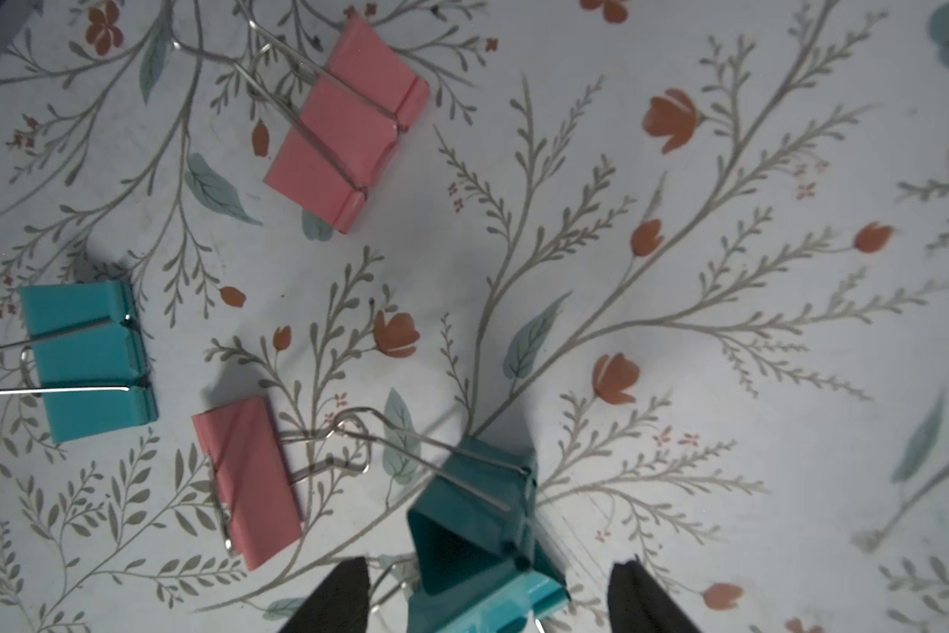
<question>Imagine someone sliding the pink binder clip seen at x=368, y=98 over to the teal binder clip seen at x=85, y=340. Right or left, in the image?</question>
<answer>left</answer>
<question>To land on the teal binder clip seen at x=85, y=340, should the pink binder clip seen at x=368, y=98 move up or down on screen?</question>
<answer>down</answer>
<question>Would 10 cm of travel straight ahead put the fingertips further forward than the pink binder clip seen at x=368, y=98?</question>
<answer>yes</answer>
